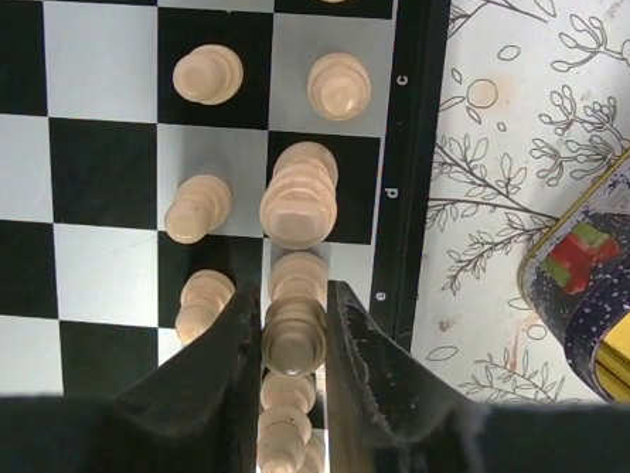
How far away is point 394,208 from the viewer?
0.177m

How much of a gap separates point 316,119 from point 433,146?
34 mm

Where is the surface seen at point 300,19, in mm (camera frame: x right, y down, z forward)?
(-4, -58, 162)

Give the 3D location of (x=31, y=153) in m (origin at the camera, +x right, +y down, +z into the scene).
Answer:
(-0.082, -0.024, 0.175)

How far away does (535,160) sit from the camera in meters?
0.189

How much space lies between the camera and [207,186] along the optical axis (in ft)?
0.545

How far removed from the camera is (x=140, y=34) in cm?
16.4

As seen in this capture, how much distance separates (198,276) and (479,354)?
98 mm

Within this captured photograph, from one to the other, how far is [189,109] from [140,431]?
0.141m

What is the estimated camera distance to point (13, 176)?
177mm

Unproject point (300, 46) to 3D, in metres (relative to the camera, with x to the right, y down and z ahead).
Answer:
(-0.004, -0.052, 0.164)

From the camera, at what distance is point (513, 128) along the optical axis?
0.186 meters

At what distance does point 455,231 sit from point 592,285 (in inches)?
1.94

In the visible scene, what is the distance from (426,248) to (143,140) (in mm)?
94

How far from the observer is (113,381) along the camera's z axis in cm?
19.6

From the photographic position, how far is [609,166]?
0.188 meters

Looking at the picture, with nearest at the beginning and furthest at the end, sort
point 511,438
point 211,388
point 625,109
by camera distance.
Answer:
point 511,438
point 211,388
point 625,109

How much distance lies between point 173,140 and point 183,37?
0.029 metres

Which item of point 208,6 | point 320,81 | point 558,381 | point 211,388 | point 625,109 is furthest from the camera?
point 558,381

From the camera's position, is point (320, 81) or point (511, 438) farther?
point (320, 81)

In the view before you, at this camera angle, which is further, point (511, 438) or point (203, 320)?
point (203, 320)

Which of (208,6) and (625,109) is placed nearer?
(208,6)

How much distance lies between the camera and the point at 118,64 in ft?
0.547
